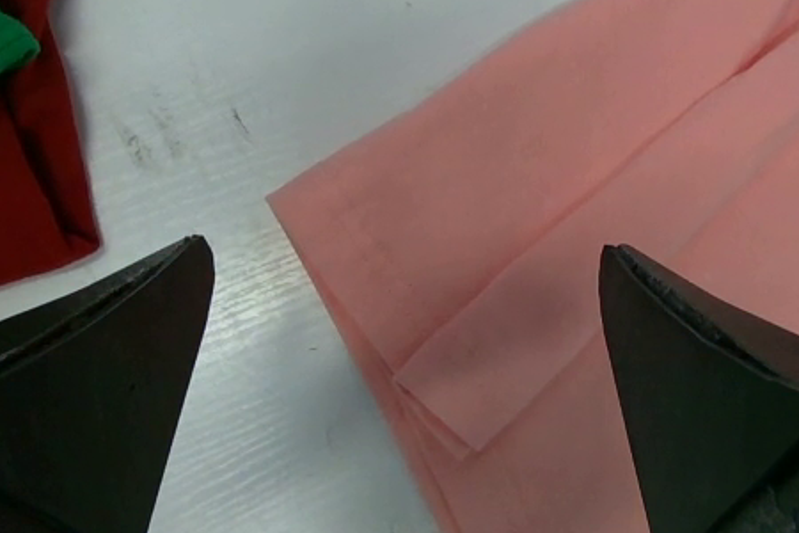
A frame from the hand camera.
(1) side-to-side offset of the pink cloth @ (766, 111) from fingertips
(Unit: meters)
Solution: It's 0.135 m right.
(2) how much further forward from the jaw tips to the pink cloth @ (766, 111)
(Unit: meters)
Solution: 0.110 m forward.
